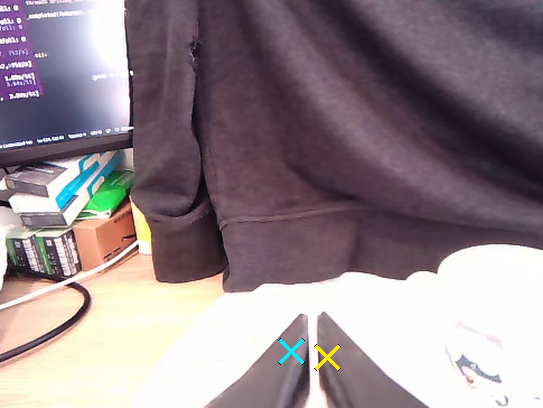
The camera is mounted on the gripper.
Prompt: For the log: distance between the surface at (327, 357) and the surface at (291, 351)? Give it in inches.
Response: 0.3 inches

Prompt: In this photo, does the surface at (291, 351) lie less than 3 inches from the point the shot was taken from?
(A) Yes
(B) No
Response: B

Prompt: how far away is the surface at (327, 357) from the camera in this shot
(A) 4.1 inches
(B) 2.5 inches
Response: A

